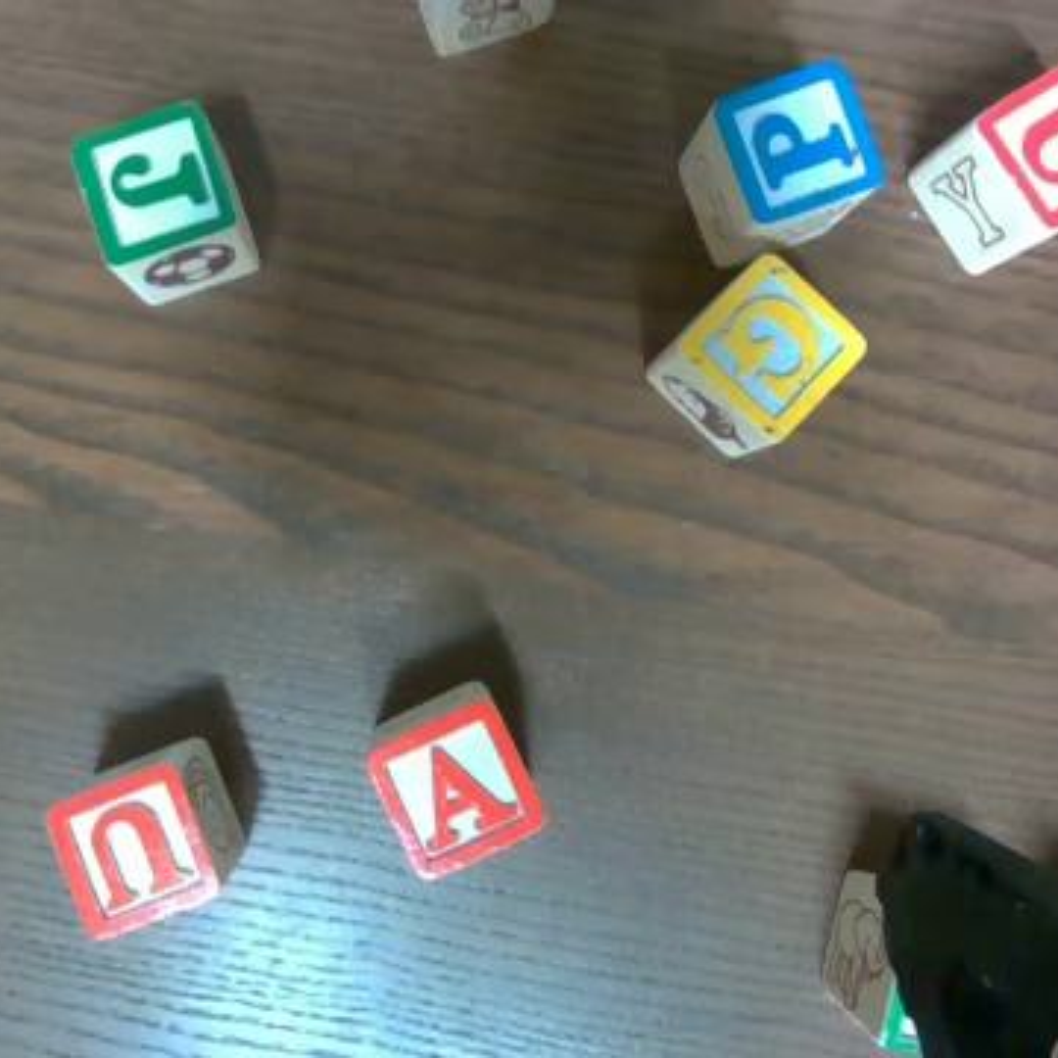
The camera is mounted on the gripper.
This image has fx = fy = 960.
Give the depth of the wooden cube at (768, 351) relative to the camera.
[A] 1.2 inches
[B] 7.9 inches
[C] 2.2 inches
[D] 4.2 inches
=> B
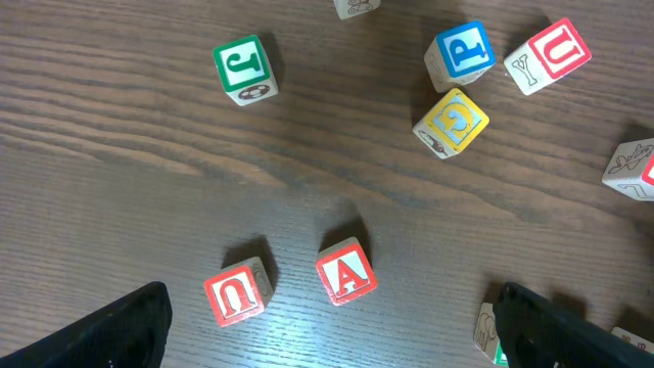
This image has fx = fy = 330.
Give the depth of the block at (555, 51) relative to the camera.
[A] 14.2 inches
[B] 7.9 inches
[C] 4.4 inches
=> B
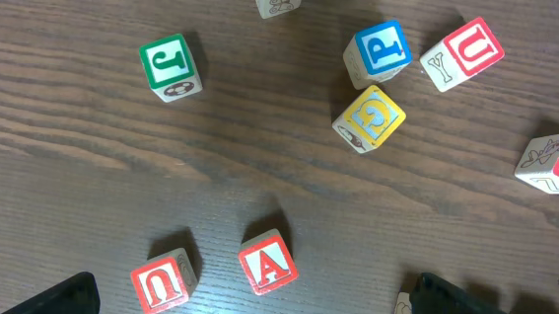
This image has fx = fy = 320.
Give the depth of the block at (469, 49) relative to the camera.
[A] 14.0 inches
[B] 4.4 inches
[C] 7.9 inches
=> C
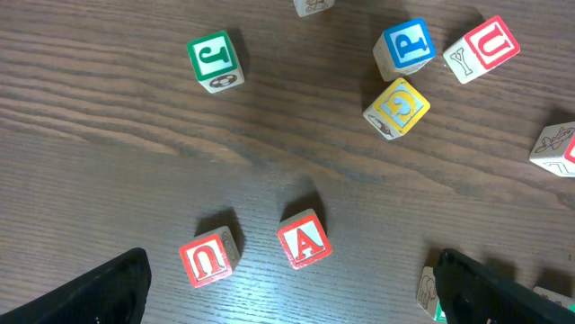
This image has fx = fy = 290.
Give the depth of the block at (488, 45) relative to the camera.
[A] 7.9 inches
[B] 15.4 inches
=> A
